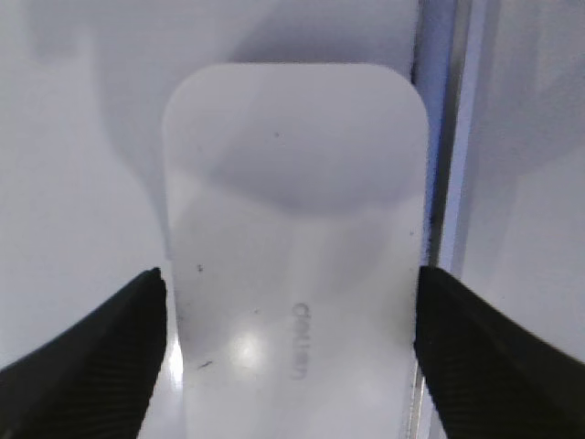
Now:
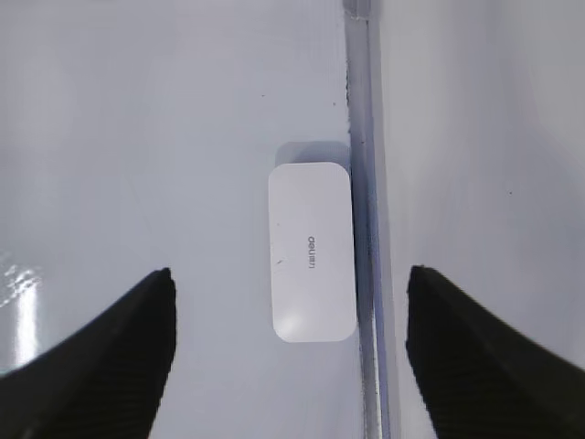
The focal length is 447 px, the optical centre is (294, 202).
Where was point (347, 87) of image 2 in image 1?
out of view
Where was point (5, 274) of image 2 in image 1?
out of view
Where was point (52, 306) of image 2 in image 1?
out of view
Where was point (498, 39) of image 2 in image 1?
out of view
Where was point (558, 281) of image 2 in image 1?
out of view
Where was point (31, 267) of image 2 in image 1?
out of view
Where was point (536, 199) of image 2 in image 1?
out of view
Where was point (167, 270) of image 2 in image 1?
on the gripper
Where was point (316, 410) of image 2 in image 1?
out of view
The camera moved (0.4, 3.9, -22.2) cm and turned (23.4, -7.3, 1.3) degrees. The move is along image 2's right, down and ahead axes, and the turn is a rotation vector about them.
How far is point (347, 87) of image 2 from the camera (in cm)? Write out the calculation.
In image 1: out of view, so can't triangulate
Depth ≈ 36.6 cm
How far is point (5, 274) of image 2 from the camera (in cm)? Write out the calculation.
In image 1: out of view, so can't triangulate
Depth ≈ 36.6 cm
